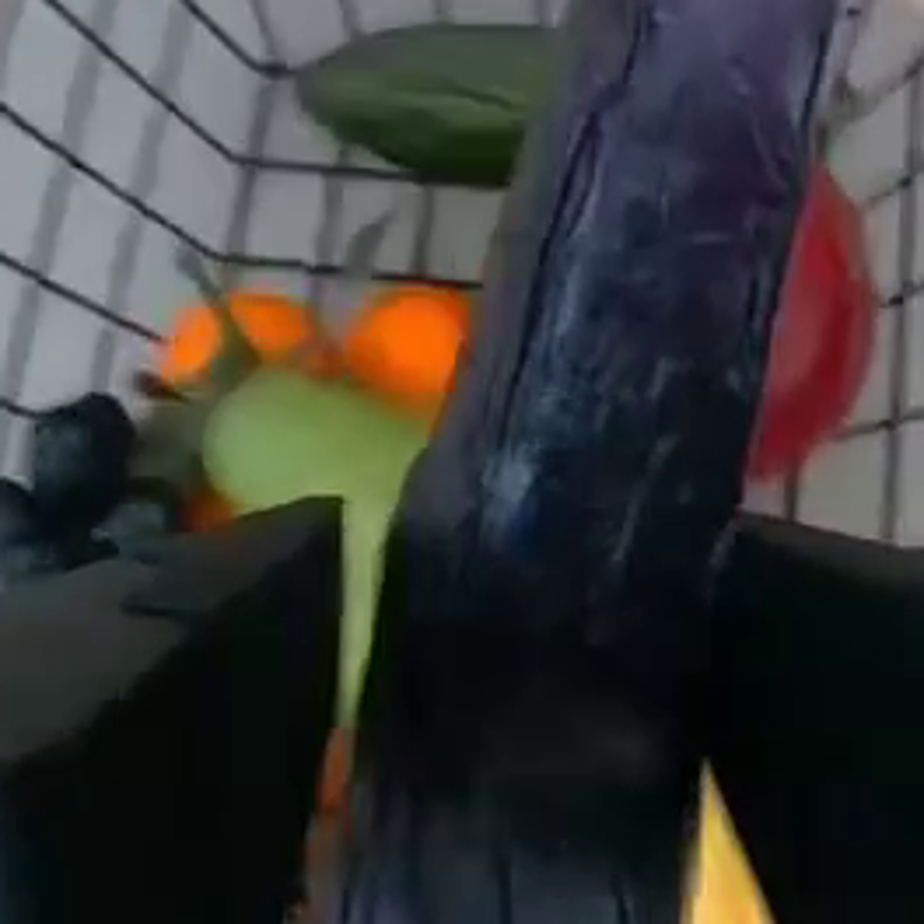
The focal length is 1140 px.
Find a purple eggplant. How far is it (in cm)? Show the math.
Pixel: (659, 176)
Edge pixels: (481, 326), (760, 377)
Size in the image = sqrt((760 - 481)**2 + (377 - 326)**2) = 284 px
Real size ~ 2.3 cm
Distance from the camera = focal length * real size / size in the image = 1140 * 2.3 / 284 = 9.2 cm
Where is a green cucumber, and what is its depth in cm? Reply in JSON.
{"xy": [453, 89], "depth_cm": 30.2}
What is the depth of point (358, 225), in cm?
32.6
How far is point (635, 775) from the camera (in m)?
0.090
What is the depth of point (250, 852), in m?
0.074
